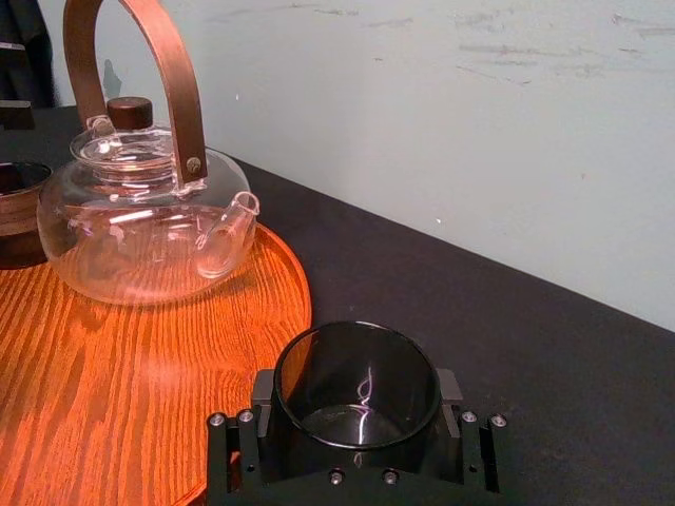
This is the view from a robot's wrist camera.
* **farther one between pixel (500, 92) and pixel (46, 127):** Pixel (46, 127)
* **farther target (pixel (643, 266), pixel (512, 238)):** Pixel (512, 238)
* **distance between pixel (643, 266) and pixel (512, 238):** 3.7 inches
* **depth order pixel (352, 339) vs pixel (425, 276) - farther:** Pixel (425, 276)
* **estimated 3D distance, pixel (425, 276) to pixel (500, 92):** 6.0 inches
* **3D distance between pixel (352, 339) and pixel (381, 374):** 0.9 inches
